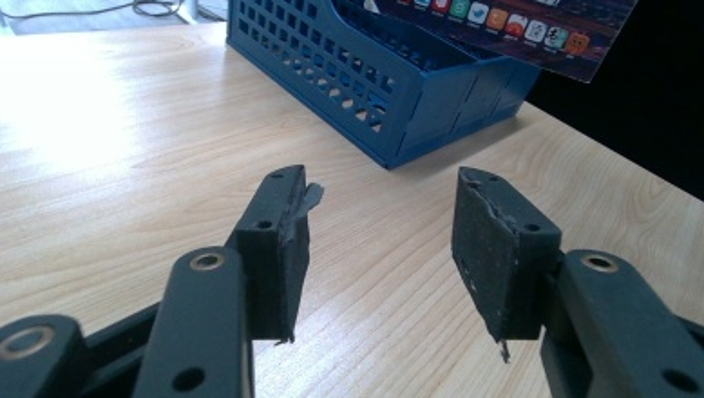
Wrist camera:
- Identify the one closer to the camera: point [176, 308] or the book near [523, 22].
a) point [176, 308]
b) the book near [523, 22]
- a
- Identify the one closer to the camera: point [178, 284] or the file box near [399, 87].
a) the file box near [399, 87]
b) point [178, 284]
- b
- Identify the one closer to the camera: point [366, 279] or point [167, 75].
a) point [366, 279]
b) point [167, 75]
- a
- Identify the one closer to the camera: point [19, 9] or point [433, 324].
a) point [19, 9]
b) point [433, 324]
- b
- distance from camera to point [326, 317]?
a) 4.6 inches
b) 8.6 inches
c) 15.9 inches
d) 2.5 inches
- b
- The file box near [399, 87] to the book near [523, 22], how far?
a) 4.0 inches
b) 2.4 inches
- a
